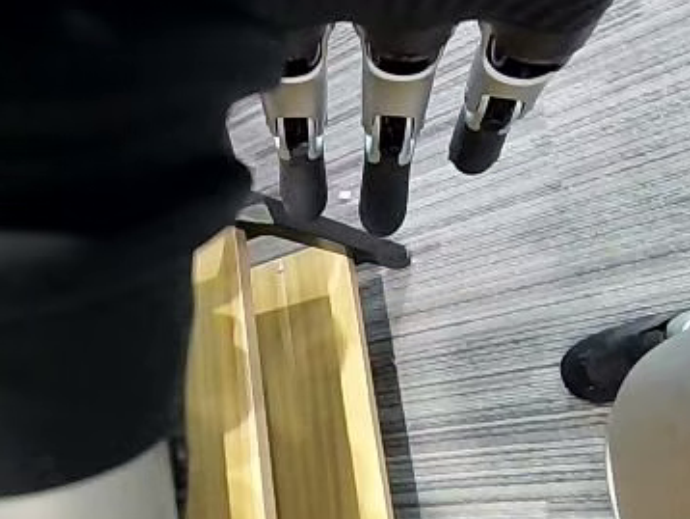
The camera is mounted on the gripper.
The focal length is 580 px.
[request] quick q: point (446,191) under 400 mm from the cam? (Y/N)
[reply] N
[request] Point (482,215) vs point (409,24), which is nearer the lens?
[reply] Point (409,24) sits closer.
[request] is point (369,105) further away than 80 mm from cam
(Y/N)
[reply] Y
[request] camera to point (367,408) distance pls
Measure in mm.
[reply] Close to 572 mm.
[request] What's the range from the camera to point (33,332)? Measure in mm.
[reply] It's about 45 mm away.
